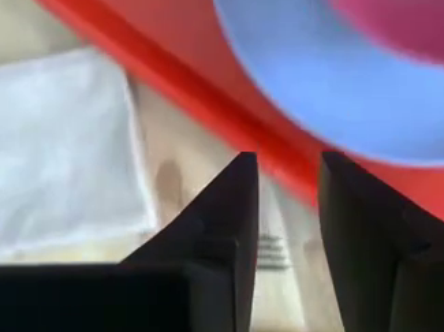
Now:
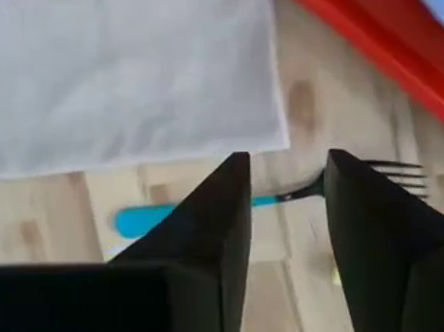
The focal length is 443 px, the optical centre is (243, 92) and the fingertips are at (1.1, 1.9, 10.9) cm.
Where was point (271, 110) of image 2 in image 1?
[137, 191]
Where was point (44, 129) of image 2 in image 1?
out of view
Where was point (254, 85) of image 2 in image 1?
[120, 168]
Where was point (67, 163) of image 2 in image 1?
out of view
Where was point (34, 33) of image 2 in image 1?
out of view
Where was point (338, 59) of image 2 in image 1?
[199, 138]
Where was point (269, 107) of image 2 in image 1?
[135, 188]
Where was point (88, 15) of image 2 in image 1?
out of view
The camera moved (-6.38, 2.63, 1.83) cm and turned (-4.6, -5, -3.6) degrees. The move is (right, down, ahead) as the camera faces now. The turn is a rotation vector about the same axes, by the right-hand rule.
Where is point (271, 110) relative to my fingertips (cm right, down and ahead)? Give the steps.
In image 1: (137, 191)
Lens distortion: small
Without the rotation = (137, 191) rotated by (4.6, 5, 3.6) degrees = (174, 147)
Parallax in x = 174 - 271 = -97 px
Pixels from centre = 174 - 243 = -69 px
Depth = (focal length × move right - pixels from centre × move ahead) / parallax = (443 × (-6.38) - (-69) × 1.83) / (-97) = (-2826.34 - (-126.27)) / (-97) = -2700.07 / (-97) = 27.8 cm
Right of the camera = (x - centre x) × depth / focal length = (271 - 243) × 27.8 / 443 = 1.8 cm
Down from the camera = (y - centre y) × depth / focal length = (110 - 92) × 27.8 / 443 = 1.1 cm
Offset = (right, down, depth) - fingertips = (1.8, 1.1, 27.8) - (1.1, 1.9, 10.9) = (0.7, -0.8, 16.9) cm
Would closing now pinch that exact spot? no
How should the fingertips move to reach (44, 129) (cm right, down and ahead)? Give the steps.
In image 1: out of view, so can't triangulate
Estimated depth ≈ 29.9 cm
Right of the camera = (x - centre x) × depth / focal length = (44 - 243) × 29.9 / 443 = -13.4 cm
Down from the camera = (y - centre y) × depth / focal length = (129 - 92) × 29.9 / 443 = 2.5 cm
Offset = (right, down, depth) - fingertips = (-13.4, 2.5, 29.9) - (1.1, 1.9, 10.9) = (-14.5, 0.6, 19.0) cm
Would closing now pinch that exact spot? no
